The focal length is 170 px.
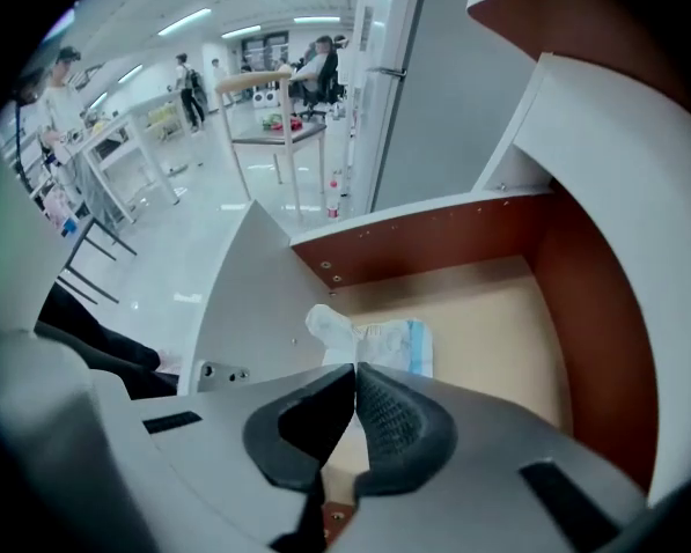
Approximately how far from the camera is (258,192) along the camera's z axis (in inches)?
48.25

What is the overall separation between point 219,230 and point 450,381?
1.340 meters

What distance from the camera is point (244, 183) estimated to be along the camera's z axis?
0.955 metres

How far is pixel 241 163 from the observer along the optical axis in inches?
58.71

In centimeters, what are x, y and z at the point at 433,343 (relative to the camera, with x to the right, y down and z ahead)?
(9.9, 7.6, 17.8)

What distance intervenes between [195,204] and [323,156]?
1128 millimetres

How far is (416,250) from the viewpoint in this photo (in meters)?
0.184

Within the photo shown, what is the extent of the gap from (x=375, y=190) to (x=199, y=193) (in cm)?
160.6

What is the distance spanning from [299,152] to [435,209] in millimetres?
2045

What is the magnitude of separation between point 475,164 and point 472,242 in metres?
0.542

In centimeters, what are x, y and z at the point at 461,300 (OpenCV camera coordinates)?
(13.8, 2.9, 18.5)

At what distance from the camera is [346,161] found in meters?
1.025

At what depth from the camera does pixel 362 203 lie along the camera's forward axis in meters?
0.626

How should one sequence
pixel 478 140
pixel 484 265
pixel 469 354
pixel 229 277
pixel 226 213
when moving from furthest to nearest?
1. pixel 226 213
2. pixel 478 140
3. pixel 484 265
4. pixel 469 354
5. pixel 229 277

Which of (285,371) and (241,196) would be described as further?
(241,196)

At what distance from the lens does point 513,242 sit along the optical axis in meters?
0.157

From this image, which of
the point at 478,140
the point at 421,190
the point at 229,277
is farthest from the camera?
the point at 421,190

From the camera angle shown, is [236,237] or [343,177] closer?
[236,237]

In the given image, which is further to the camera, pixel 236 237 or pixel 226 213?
pixel 226 213

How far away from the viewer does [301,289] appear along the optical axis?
8.10 inches

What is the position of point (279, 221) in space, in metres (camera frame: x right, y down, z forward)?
(-0.426, -0.352, 1.071)

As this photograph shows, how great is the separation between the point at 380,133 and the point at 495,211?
432mm

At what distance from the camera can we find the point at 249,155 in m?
1.588
